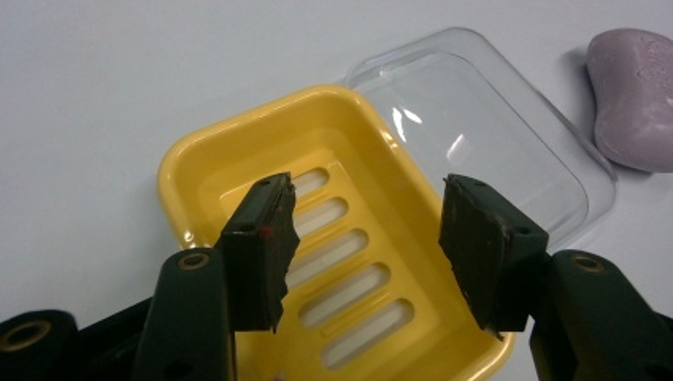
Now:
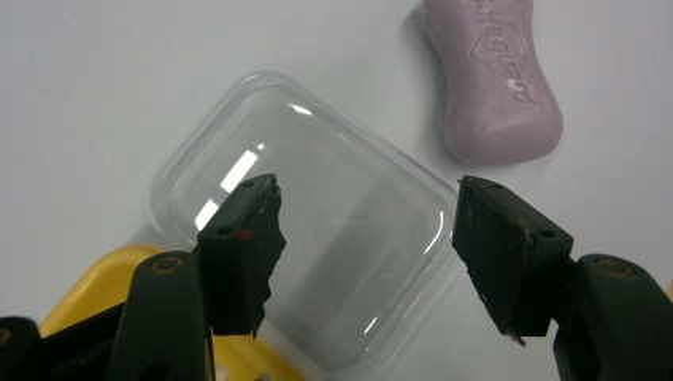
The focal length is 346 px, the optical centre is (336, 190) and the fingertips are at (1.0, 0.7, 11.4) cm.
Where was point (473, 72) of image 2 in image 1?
[638, 85]
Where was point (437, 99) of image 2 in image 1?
[588, 109]
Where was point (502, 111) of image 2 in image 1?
[662, 115]
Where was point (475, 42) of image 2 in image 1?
[641, 67]
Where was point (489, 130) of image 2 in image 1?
[651, 126]
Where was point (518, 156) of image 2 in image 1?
[666, 163]
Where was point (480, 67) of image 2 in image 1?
[644, 83]
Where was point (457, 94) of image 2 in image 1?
[619, 99]
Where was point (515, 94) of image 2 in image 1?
[671, 108]
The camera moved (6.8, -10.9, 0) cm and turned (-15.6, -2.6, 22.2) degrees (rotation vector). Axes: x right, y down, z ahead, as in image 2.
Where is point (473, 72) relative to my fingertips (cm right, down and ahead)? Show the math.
In image 1: (638, 85)
Lens distortion: small
With the camera's turn undone = (638, 85) rotated by (15.6, 2.6, -22.2) degrees = (631, -181)
Parallax in y = -181 - 72 = -253 px
Pixels from centre = -181 - 190 = -371 px
Depth = (focal length * move down - pixels from centre * move ahead) / parallax = (346 * (-10.9) - (-371) * 0) / (-253) = (-3771.4 - 0) / (-253) = -3771.4 / (-253) = 14.9 cm
Right of the camera = (x - centre x) * depth / focal length = (473 - 336) * 14.9 / 346 = 5.9 cm
Down from the camera = (y - centre y) * depth / focal length = (72 - 190) * 14.9 / 346 = -5.1 cm
From the fingertips = (right, down, depth) - fingertips = (5.9, -5.1, 14.9) - (1.0, 0.7, 11.4) = (4.9, -5.8, 3.5) cm
Would the fingertips close on that exact spot? no
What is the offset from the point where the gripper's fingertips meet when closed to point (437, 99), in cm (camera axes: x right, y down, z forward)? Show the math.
In image 1: (588, 109)
Lens distortion: small
With the camera's turn undone = (588, 109) rotated by (15.6, 2.6, -22.2) degrees = (575, -120)
Parallax in y = -120 - 99 = -219 px
Pixels from centre = -120 - 190 = -310 px
Depth = (focal length * move down - pixels from centre * move ahead) / parallax = (346 * (-10.9) - (-310) * 0) / (-219) = (-3771.4 - 0) / (-219) = -3771.4 / (-219) = 17.2 cm
Right of the camera = (x - centre x) * depth / focal length = (437 - 336) * 17.2 / 346 = 5.0 cm
Down from the camera = (y - centre y) * depth / focal length = (99 - 190) * 17.2 / 346 = -4.5 cm
From the fingertips = (right, down, depth) - fingertips = (5.0, -4.5, 17.2) - (1.0, 0.7, 11.4) = (4.0, -5.2, 5.8) cm
Would the fingertips close on that exact spot? no
